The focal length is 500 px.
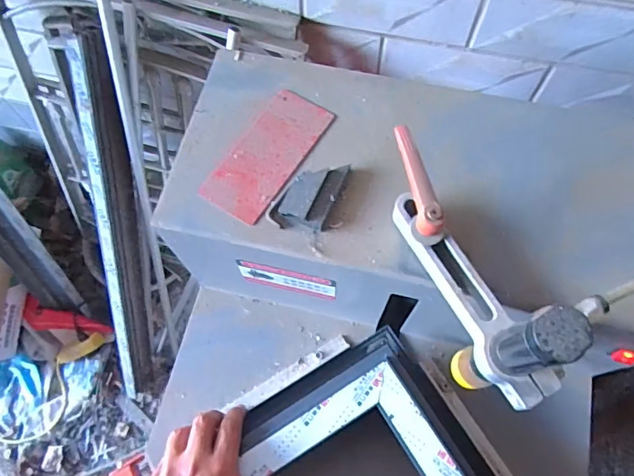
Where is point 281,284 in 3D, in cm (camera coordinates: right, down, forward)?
(-3.8, 5.1, 53.9)

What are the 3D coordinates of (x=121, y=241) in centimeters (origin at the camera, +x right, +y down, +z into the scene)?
(-42.6, 0.7, 107.9)

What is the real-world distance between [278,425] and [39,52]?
95.0 cm

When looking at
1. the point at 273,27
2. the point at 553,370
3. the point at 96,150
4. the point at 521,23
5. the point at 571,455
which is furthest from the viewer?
the point at 96,150

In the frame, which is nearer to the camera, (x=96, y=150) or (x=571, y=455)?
(x=571, y=455)

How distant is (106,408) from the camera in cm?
136.0

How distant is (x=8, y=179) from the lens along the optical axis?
4.823ft

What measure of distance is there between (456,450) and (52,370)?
1.23 m

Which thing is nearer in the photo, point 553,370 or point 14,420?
point 553,370

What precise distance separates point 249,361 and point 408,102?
364 millimetres

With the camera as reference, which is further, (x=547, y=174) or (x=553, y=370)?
(x=547, y=174)

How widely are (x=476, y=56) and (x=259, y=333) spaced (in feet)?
1.83

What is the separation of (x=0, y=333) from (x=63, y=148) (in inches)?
21.74

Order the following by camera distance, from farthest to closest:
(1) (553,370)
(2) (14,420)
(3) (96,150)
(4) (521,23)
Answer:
(2) (14,420) → (3) (96,150) → (4) (521,23) → (1) (553,370)

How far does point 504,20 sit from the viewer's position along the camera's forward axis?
2.367ft

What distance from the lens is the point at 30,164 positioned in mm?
1554

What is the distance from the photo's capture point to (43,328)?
136.4cm

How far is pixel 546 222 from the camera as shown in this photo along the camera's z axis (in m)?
0.45

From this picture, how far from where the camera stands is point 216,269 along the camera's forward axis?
621 millimetres

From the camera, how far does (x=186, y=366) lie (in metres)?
0.62

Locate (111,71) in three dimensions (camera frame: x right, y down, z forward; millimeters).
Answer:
(-344, -278, 830)

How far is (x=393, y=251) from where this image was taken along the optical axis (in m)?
0.45

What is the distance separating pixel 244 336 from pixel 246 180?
0.785 ft
